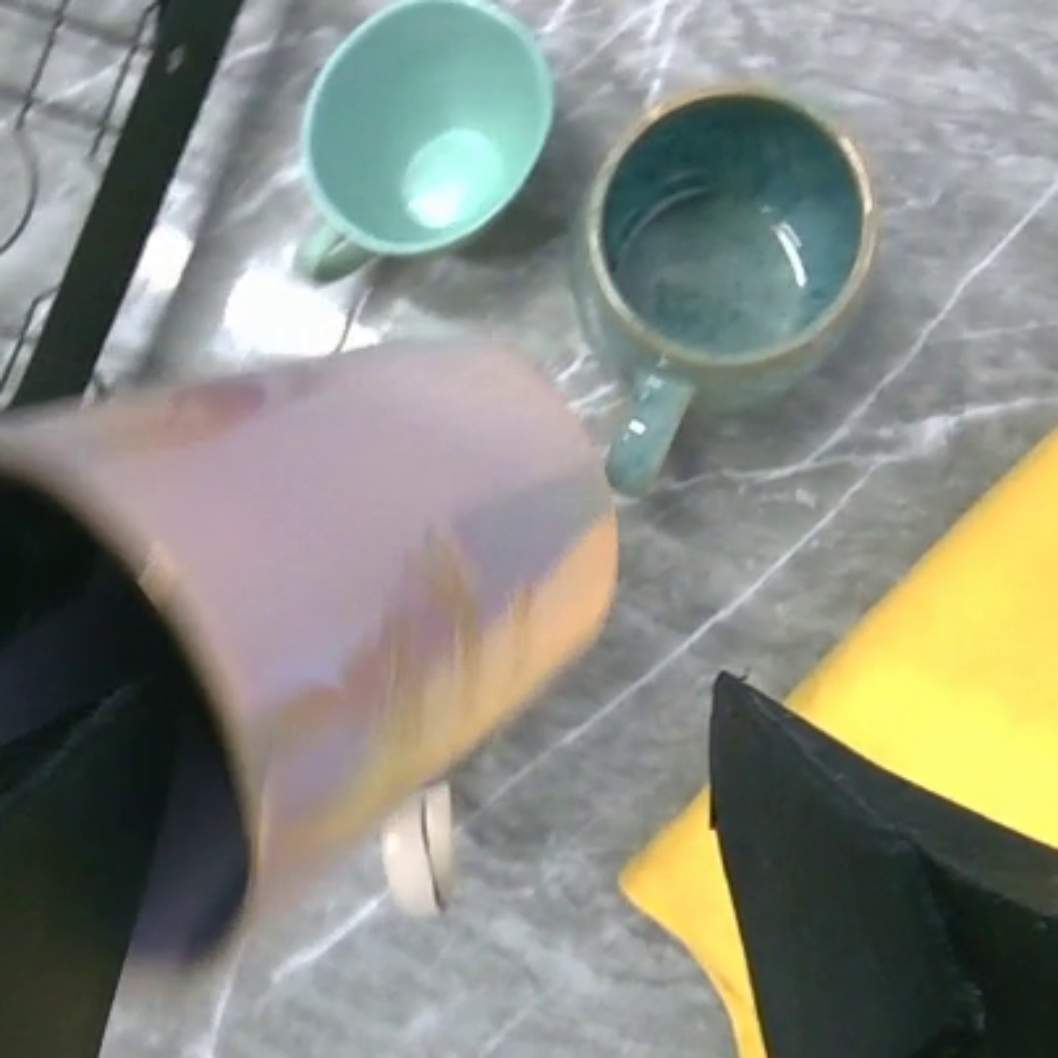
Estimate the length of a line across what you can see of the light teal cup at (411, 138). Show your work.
Actual size ~ 8.7 cm
Opposite edges: (301, 134), (542, 143)
Apparent size = sqrt((542 - 301)**2 + (143 - 134)**2) = 241 px
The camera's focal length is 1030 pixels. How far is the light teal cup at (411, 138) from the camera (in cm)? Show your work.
Distance from the camera = focal length * actual size / apparent size = 1030 * 8.7 / 241 = 37.2 cm
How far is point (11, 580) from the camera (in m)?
0.17
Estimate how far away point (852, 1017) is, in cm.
8.7
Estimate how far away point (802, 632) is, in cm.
41.0
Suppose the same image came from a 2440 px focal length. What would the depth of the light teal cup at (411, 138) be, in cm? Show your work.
Distance from the camera = focal length * actual size / apparent size = 2440 * 8.7 / 241 = 88.1 cm
